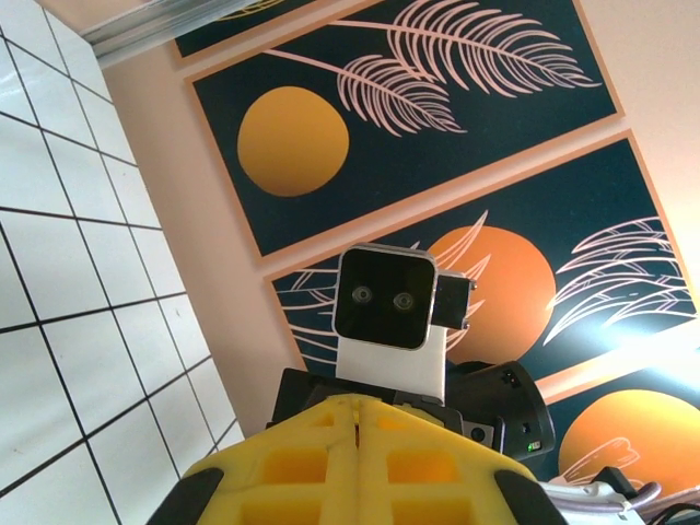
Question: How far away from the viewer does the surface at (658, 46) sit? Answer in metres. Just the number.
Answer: 0.674

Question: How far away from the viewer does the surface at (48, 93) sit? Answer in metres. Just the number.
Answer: 0.482

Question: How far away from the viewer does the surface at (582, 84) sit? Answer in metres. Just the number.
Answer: 0.677

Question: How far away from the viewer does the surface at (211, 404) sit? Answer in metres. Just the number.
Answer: 0.580

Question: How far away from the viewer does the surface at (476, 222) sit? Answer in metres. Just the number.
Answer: 0.688

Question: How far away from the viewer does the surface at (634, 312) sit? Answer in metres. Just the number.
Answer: 0.680

